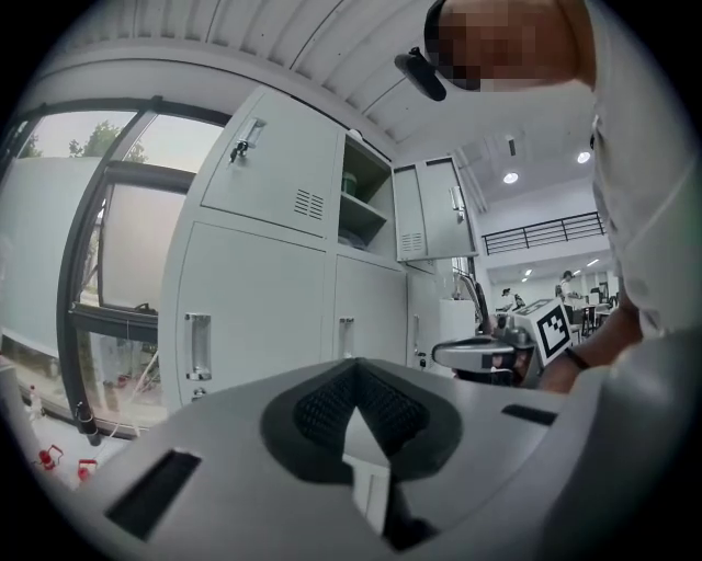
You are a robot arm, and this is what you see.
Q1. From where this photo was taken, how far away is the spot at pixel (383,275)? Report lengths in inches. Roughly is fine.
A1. about 19 inches

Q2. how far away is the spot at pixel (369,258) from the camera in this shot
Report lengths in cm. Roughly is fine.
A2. about 45 centimetres

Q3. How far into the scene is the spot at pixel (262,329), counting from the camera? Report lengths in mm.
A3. about 258 millimetres

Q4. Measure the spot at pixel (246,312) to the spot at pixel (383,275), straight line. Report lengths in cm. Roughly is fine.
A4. about 36 centimetres

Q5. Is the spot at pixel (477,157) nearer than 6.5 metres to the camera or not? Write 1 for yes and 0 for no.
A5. 1

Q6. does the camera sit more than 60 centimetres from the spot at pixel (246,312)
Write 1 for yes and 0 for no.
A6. 0

